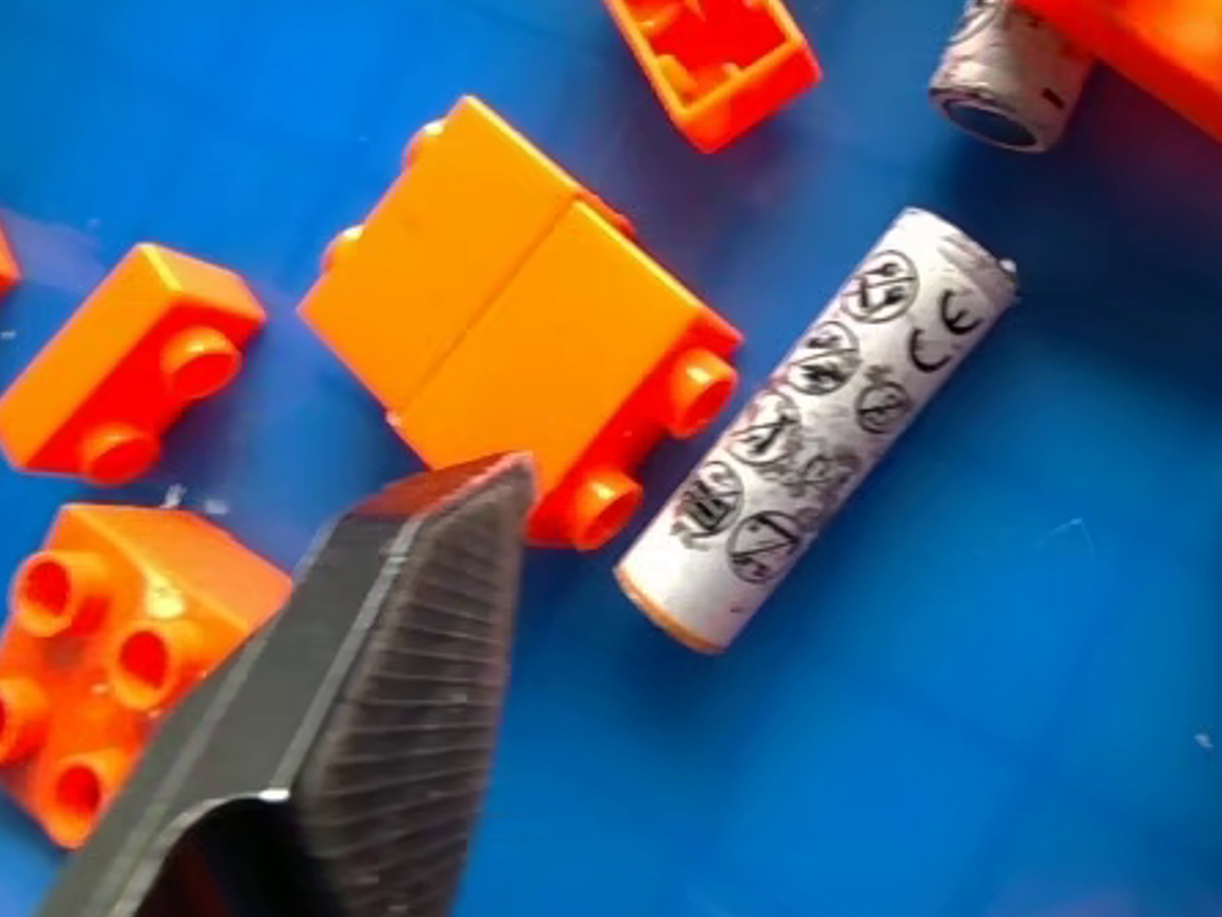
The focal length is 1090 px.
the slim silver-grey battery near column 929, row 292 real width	1.3 cm.
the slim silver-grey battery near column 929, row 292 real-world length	4.6 cm.
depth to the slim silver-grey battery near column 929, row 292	9.9 cm.
